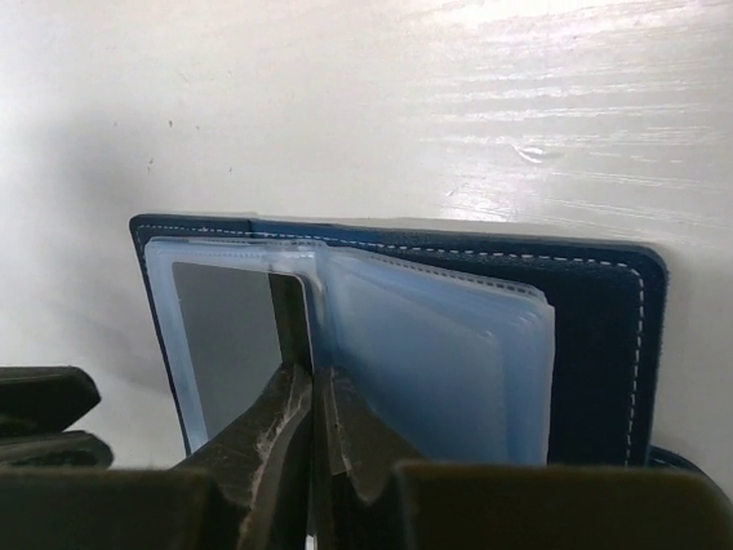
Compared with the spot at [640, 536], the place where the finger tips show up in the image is higher.
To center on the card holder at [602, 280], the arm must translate right.
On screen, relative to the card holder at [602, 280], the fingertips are lower.
